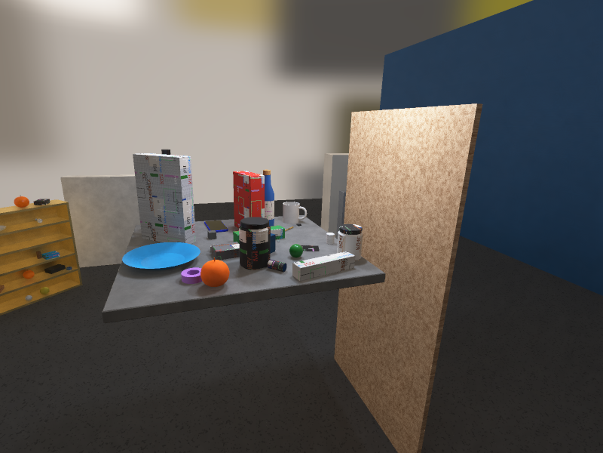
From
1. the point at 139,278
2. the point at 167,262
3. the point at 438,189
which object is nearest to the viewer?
the point at 139,278

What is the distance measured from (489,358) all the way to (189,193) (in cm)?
190.8

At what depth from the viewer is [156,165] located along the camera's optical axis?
105.7 centimetres

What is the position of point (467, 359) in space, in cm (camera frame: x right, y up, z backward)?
(96.6, -76.9, -191.9)

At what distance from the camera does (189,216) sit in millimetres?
1099

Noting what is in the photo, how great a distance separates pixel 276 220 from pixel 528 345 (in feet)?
5.970

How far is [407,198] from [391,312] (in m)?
0.465

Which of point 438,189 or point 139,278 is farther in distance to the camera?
point 438,189

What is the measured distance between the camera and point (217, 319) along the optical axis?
2223mm

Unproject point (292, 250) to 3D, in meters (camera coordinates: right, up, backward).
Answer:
(-0.027, -0.073, -1.017)

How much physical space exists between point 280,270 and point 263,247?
0.081m

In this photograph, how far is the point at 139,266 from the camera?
3.013 ft

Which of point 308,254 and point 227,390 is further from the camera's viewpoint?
point 227,390

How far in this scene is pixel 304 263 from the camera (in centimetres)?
89.5

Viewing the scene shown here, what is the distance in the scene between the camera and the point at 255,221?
926 millimetres

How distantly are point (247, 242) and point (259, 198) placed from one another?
0.339 meters

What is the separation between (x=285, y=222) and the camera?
4.619 ft

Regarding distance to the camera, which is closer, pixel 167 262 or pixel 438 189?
pixel 167 262

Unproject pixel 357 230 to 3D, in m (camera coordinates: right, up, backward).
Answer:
(0.169, -0.012, -0.993)

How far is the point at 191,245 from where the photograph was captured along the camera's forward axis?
1.047m

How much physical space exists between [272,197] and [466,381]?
143.1 centimetres

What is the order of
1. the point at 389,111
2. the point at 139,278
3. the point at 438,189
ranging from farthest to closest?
the point at 389,111
the point at 438,189
the point at 139,278

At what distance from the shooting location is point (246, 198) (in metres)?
1.226
